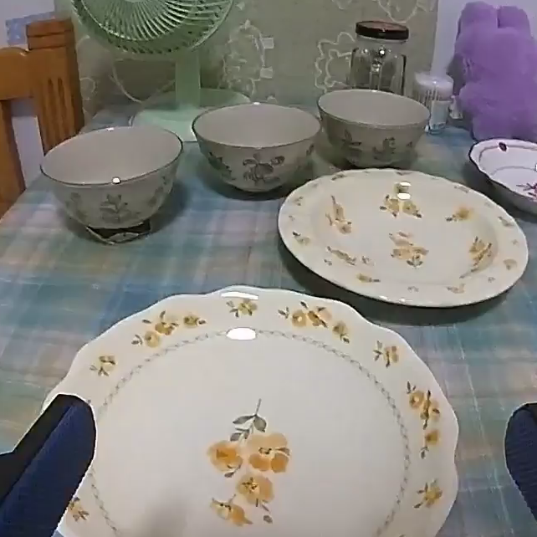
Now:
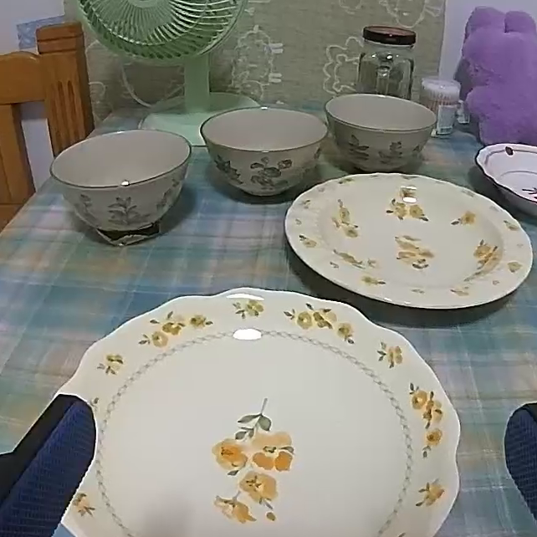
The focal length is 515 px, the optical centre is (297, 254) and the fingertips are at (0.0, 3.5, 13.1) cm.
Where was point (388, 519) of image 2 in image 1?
[386, 520]
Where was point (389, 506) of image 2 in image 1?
[387, 507]
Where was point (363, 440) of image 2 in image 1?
[360, 440]
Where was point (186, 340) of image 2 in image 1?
[179, 339]
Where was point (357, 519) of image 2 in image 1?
[355, 521]
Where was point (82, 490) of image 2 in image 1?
[78, 493]
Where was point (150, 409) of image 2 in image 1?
[144, 410]
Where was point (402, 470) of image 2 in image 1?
[400, 471]
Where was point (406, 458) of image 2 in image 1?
[403, 459]
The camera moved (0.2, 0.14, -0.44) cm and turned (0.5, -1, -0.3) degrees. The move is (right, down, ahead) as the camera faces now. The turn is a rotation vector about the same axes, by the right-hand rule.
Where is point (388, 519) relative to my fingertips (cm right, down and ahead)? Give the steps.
Same point in image 1: (386, 520)
Lens distortion: too large to triangulate
Estimated depth ≈ 22.4 cm
Right of the camera ≈ 4.4 cm
Down from the camera ≈ 12.8 cm
From the fingertips = (right, down, depth) − fingertips = (4.4, 12.8, 22.4) − (0.0, 3.5, 13.1) = (4.4, 9.3, 9.3) cm
Between the fingers? no
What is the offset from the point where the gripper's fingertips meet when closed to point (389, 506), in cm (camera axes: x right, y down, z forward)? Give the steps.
Same point in image 1: (387, 507)
Lens distortion: too large to triangulate
Estimated depth ≈ 23.1 cm
Right of the camera ≈ 4.6 cm
Down from the camera ≈ 12.5 cm
From the fingertips = (right, down, depth) − fingertips = (4.6, 12.5, 23.1) − (0.0, 3.5, 13.1) = (4.6, 9.0, 10.0) cm
Between the fingers? no
